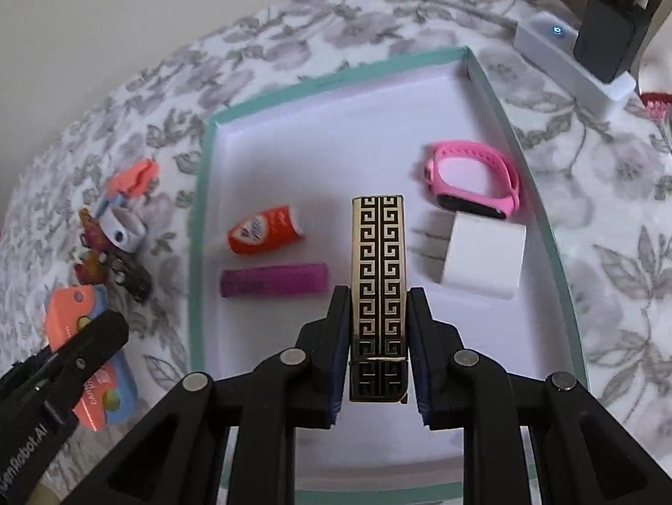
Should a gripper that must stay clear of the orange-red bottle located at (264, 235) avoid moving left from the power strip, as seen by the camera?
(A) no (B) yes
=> B
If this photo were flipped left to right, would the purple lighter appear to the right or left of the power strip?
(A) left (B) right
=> B
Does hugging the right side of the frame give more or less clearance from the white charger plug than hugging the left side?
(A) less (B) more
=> A
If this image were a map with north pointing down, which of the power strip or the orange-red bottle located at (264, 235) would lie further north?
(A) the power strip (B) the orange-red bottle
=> B
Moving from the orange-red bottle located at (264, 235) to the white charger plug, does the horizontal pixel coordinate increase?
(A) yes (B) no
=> A
